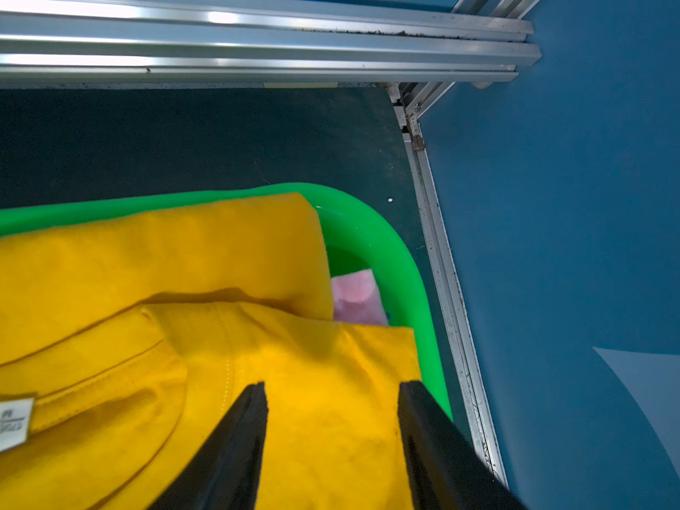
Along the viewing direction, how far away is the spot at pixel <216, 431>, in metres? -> Around 0.076 metres
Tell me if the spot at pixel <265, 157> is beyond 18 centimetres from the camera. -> Yes
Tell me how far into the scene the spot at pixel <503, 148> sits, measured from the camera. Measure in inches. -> Around 10.7 inches
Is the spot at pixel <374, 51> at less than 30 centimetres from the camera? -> Yes
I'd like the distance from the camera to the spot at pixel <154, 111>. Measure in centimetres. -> Around 21.6 centimetres
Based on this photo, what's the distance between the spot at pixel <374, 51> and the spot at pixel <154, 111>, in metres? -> Around 0.175 metres
